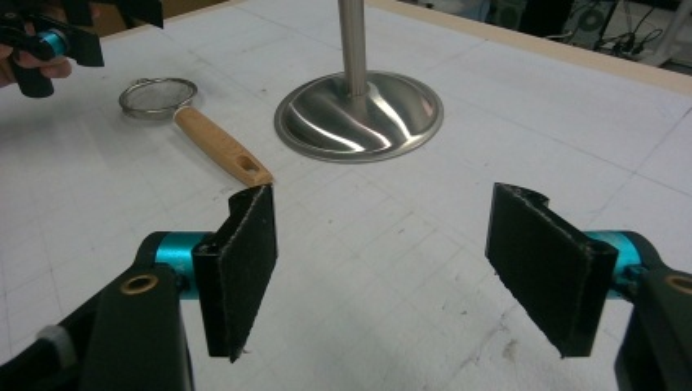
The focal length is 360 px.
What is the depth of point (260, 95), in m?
0.354
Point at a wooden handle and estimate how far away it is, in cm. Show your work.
Pixel: (219, 145)
Edges: (212, 159), (232, 137)
Apparent span = √((232 − 212)² + (159 − 137)²) = 30 px
Real span ≈ 2.2 cm
Distance = focal length × real span ÷ apparent span = 360 × 2.2 ÷ 30 = 26.4 cm
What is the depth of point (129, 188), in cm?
26.6
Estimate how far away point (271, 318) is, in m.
0.183
